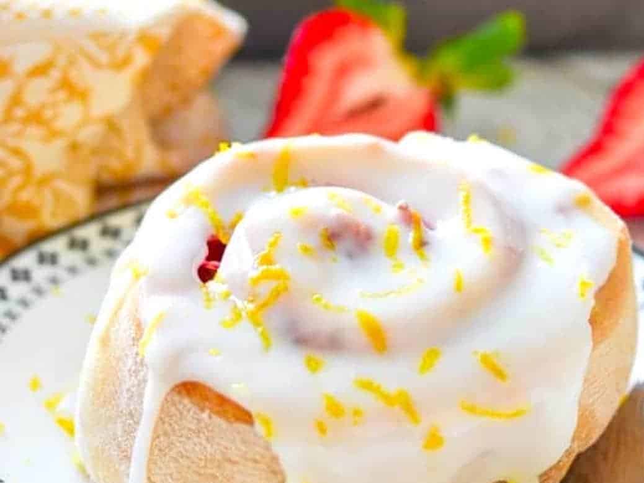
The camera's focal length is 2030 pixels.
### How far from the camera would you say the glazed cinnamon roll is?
Around 0.312 m.

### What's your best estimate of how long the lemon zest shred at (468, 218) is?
Around 0.012 m.

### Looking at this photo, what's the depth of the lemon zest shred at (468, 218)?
Around 0.330 m.

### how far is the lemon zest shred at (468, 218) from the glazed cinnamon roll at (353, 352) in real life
Around 0.034 m.

